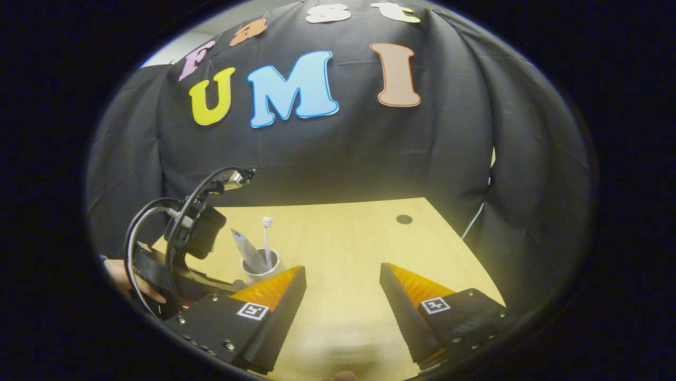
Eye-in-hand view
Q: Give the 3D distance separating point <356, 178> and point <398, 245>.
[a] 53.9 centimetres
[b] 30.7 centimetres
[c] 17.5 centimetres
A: [b] 30.7 centimetres
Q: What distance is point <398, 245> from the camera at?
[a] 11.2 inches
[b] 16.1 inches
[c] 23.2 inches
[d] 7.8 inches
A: [b] 16.1 inches
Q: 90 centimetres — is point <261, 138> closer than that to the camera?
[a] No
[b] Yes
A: [b] Yes
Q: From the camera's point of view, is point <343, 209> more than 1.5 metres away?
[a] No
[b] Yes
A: [a] No
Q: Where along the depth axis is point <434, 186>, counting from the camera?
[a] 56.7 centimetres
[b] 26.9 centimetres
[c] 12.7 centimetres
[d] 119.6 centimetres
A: [a] 56.7 centimetres
